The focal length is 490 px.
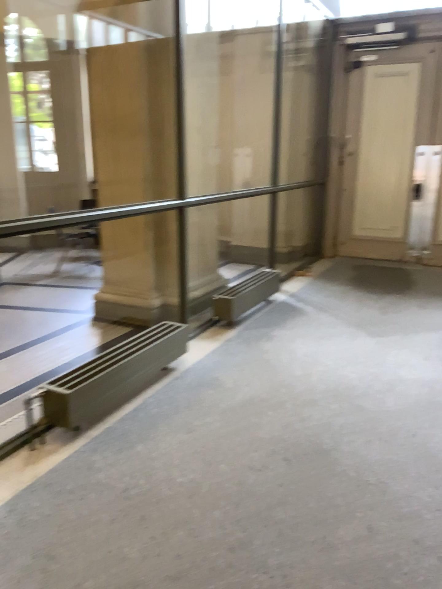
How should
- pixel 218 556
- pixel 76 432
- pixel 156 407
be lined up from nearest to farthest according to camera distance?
pixel 218 556, pixel 76 432, pixel 156 407

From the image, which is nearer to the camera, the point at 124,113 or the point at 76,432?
the point at 76,432

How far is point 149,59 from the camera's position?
411cm

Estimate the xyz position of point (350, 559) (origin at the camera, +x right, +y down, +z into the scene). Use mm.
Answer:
(485, 1011, 1872)

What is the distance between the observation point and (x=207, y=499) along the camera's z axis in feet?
7.21

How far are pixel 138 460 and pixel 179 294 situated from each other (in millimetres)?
2336

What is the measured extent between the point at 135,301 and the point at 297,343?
1.55 meters

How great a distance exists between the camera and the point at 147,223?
450cm

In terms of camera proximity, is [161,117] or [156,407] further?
[161,117]

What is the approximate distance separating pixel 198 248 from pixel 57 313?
1.51 metres

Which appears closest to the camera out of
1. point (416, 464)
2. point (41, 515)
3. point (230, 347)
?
point (41, 515)

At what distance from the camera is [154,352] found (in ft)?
10.5

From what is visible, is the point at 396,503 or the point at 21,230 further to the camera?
the point at 21,230

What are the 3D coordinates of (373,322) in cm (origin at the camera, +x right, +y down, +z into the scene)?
(139, 27, 455)

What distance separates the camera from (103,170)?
440 cm

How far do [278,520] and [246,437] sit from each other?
0.64 metres

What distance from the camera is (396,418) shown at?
9.42 feet

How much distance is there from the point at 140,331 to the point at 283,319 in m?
1.55

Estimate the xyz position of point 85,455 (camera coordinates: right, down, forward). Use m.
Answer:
(-0.70, 0.83, 2.52)

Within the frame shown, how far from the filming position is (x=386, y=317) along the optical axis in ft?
15.3

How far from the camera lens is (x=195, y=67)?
14.8ft

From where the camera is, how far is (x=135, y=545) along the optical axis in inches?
76.0

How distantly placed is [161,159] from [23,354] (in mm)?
2007
